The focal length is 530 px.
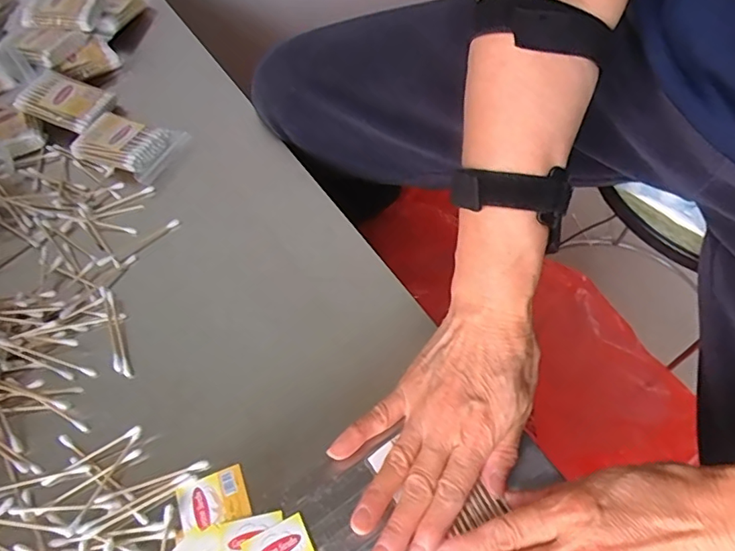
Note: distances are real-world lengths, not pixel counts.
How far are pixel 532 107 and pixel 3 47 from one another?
0.549m

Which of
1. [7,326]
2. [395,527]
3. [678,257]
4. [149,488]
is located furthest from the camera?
[678,257]

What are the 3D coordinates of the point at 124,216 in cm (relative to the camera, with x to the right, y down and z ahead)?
(-21.1, -5.2, 46.8)

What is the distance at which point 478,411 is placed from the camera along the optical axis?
32.3 centimetres

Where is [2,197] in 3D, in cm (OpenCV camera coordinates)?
(-31.3, -6.7, 46.4)

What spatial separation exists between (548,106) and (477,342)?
0.146 metres

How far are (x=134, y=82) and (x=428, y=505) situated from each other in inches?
20.71

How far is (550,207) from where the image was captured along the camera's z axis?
0.317 meters

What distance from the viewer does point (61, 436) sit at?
14.53 inches

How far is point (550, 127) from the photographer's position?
0.300 m

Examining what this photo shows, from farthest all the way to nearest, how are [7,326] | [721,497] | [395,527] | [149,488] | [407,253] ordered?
[407,253]
[7,326]
[149,488]
[395,527]
[721,497]

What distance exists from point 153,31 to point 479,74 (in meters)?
0.479

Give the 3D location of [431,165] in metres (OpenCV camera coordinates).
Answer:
(0.060, -0.102, 0.491)

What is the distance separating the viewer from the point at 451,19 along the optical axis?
1.417 feet

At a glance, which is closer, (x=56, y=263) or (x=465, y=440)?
(x=465, y=440)

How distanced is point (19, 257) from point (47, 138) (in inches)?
5.15

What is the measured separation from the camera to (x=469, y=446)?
0.321 meters

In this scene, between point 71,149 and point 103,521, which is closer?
point 103,521

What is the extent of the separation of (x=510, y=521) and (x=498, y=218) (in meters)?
0.170

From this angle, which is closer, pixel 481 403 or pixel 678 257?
pixel 481 403

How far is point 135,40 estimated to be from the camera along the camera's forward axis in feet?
1.985

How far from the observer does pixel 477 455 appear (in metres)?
0.321

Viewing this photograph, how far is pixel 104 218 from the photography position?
468mm
